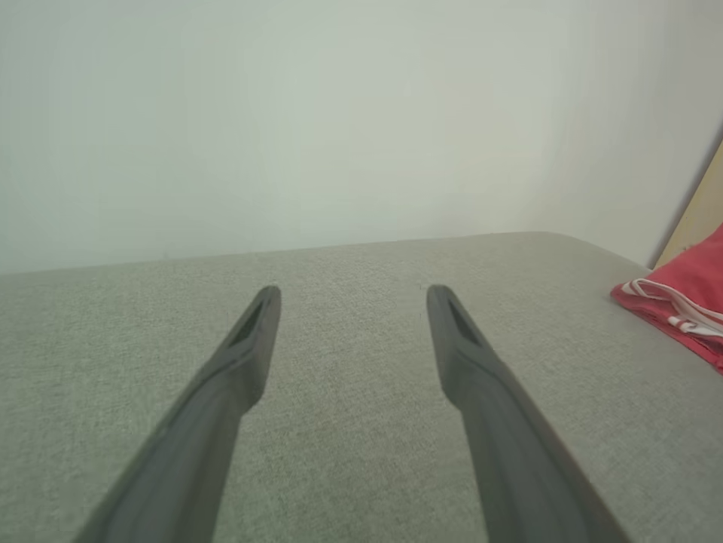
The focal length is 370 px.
Taking point (x=605, y=422) as the reference, how far behind it is point (x=629, y=332) in depth, in cm? Just the number. Answer: 10.8
How far back from the lens is point (x=610, y=377), in cm? Just the number. Answer: 25.4
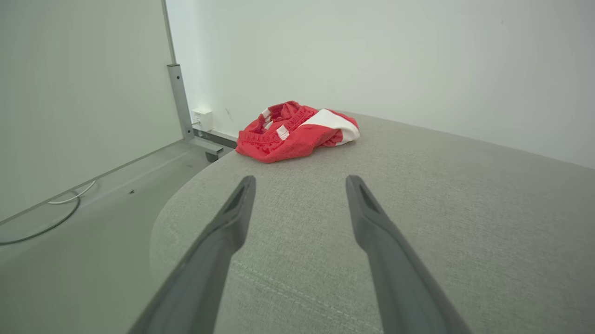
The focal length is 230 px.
How far back from the lens is point (x=326, y=172), in cm? Just the number. Answer: 32.6
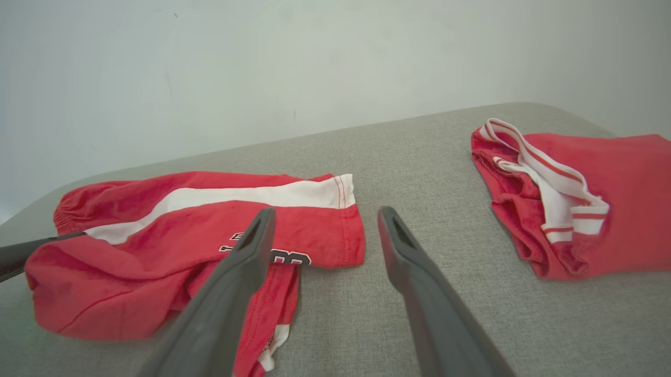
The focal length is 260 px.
How far back from the lens is point (x=505, y=153), in cm? Just the number. Answer: 25.7
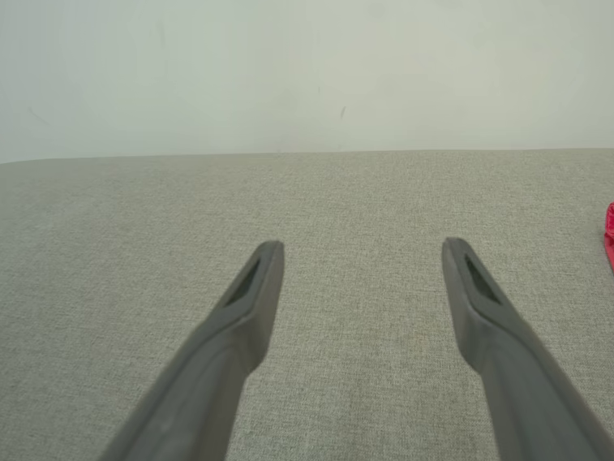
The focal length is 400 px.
How far back from the lens is point (x=424, y=170), in cm? Just the number. Answer: 40.0
